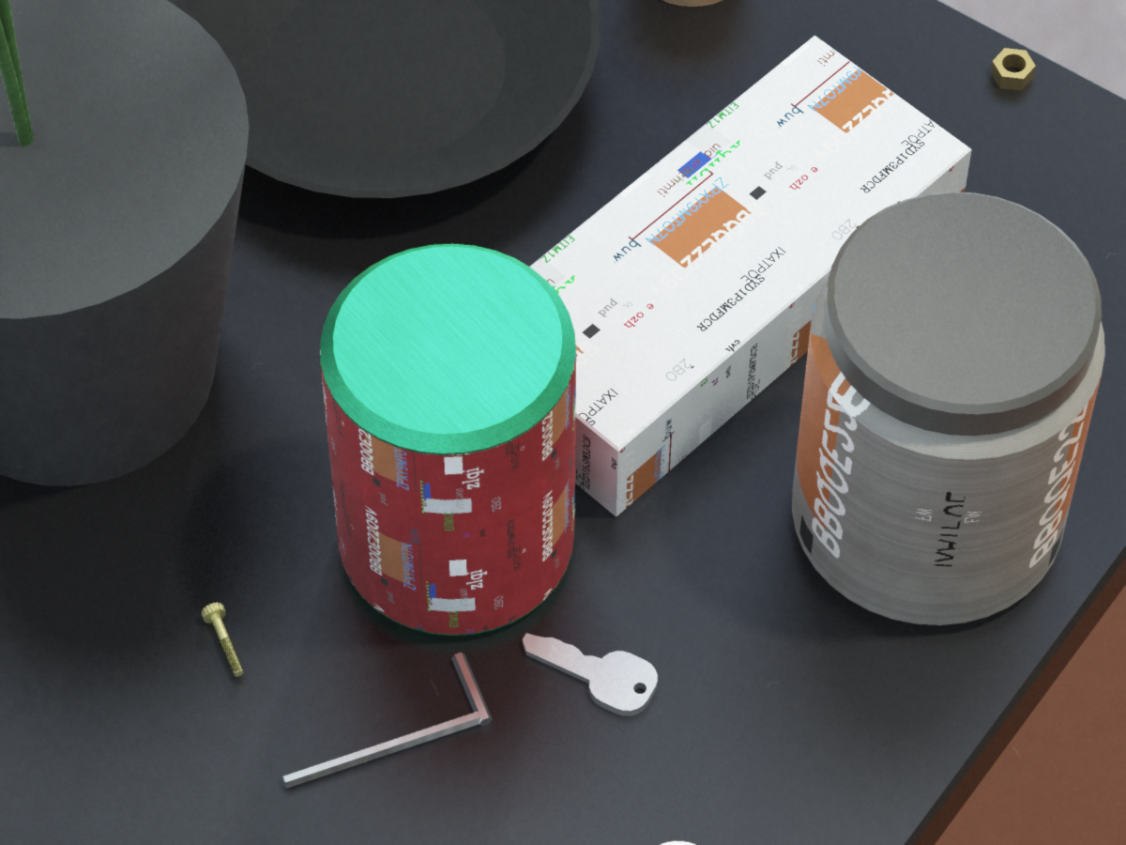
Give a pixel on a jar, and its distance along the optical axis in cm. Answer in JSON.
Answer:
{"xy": [946, 407], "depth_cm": 94.4}

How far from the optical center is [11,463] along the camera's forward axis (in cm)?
105.7

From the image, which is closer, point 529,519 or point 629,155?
point 529,519

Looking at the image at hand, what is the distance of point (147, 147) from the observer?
0.994m

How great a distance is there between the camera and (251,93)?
3.770 feet

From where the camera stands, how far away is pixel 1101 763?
6.043 feet

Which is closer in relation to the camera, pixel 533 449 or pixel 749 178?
pixel 533 449

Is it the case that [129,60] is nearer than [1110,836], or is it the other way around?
[129,60]

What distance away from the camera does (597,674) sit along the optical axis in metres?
1.027

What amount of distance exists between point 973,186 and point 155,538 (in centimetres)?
30.2

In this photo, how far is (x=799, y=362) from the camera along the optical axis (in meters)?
1.096

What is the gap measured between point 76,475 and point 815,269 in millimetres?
243

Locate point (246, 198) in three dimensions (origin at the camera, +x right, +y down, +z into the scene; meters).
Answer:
(-0.107, -0.076, 1.133)

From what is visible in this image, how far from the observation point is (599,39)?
44.89 inches

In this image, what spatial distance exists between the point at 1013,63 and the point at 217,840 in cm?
39.6

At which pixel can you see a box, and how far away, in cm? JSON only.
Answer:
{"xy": [728, 259], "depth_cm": 107.1}

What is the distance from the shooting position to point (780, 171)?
1091 millimetres

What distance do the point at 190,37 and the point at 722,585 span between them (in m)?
0.236

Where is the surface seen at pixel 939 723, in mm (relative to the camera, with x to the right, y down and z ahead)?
(115, 92, 1022)
